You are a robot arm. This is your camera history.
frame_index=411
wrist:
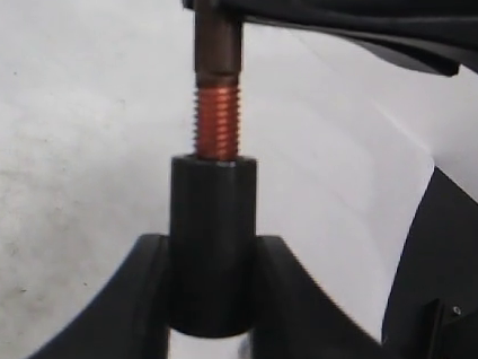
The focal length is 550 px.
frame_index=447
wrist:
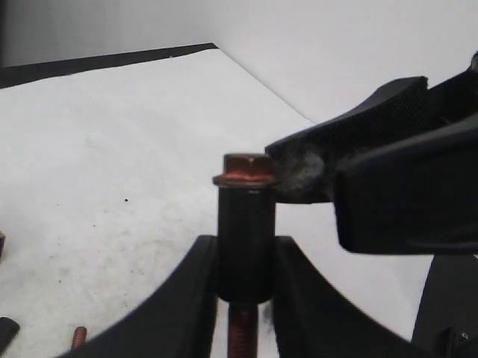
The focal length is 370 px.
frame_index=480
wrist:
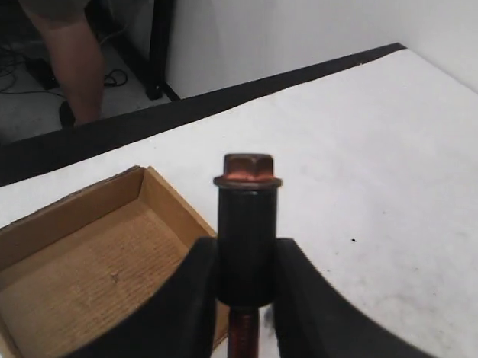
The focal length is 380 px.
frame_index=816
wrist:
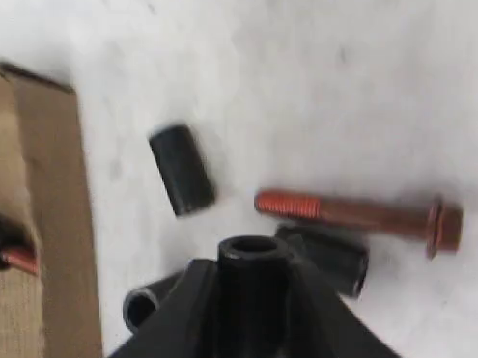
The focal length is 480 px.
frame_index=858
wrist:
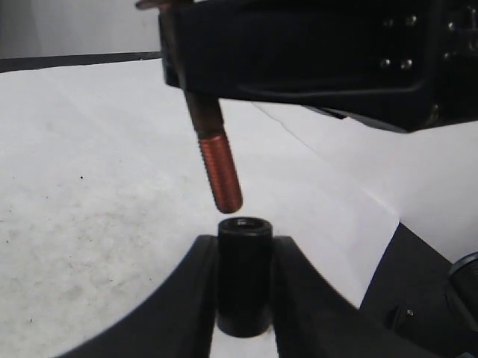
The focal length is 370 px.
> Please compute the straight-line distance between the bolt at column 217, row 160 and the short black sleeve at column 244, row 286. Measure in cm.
3.8 centimetres
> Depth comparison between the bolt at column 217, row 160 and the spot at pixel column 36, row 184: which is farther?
The spot at pixel column 36, row 184
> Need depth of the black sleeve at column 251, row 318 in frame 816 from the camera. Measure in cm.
10.6 centimetres
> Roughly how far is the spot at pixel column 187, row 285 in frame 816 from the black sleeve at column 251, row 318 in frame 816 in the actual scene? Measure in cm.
1.7 centimetres
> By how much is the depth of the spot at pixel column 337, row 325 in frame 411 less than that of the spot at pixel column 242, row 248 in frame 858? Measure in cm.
2.0 centimetres
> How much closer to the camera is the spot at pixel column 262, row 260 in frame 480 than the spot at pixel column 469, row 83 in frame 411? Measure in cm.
60.7 centimetres
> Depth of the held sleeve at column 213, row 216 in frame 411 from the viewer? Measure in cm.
10.5 centimetres
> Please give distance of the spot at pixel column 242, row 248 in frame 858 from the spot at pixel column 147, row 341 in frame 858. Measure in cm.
4.6 centimetres
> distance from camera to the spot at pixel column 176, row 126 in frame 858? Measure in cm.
63.7 centimetres
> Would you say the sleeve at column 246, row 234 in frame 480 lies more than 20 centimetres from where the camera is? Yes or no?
No
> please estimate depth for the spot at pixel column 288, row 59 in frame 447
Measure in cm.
76.7 centimetres
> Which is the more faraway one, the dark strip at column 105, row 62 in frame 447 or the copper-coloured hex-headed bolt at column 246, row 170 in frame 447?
The dark strip
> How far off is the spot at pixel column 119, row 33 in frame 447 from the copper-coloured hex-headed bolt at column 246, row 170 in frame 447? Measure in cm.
102.3 centimetres
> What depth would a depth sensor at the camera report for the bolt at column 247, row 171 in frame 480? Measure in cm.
10.9 centimetres
